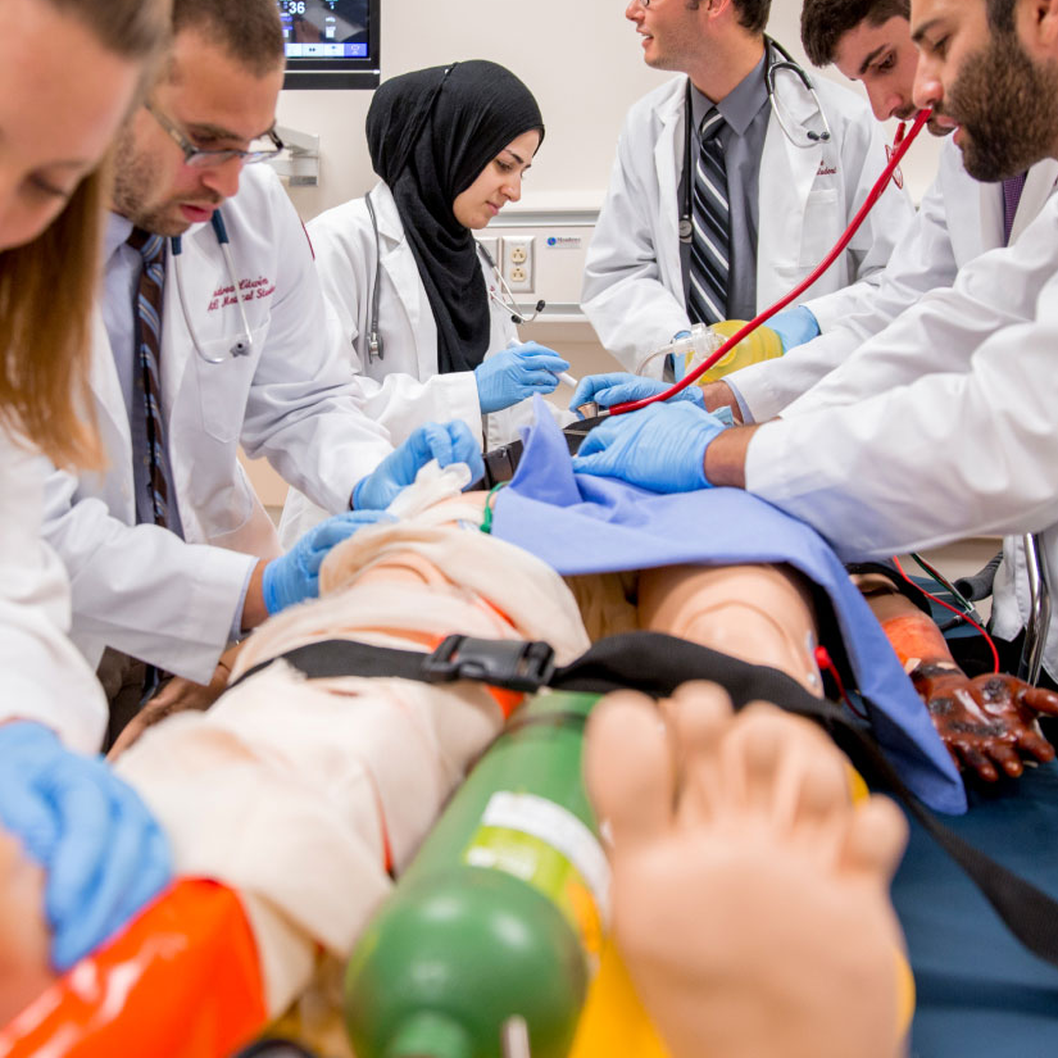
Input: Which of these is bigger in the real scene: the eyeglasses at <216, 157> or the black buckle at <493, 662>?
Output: The eyeglasses is bigger.
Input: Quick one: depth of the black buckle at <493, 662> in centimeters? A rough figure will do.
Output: Approximately 100 cm.
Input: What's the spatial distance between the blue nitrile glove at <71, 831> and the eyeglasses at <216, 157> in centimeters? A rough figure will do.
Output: My estimate is 82 cm.
